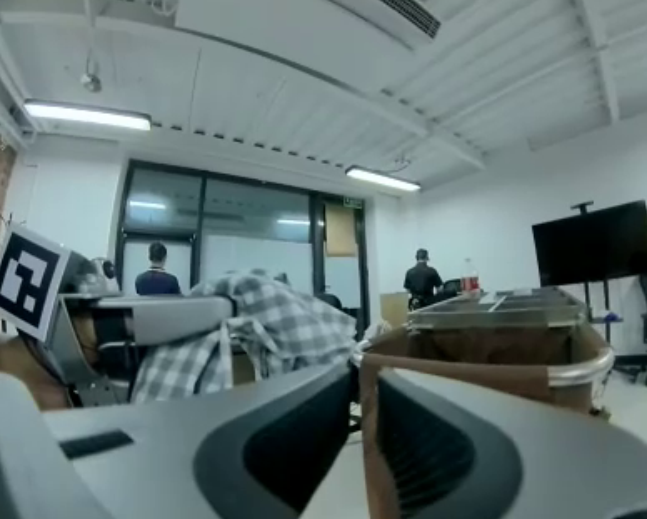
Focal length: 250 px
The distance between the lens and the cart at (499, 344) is 1.5 feet.
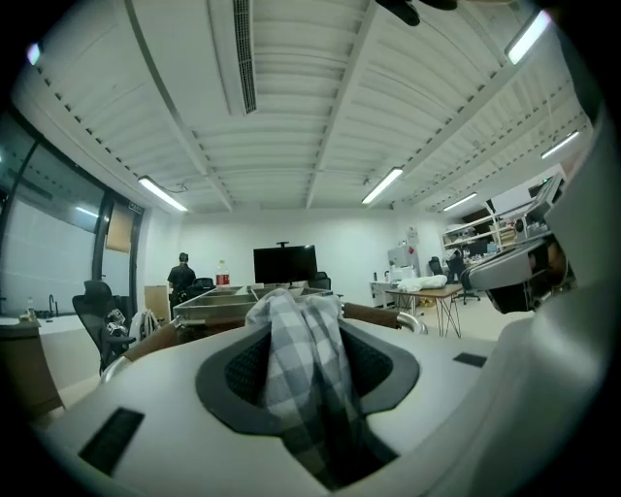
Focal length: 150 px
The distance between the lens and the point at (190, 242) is 9.2 feet.
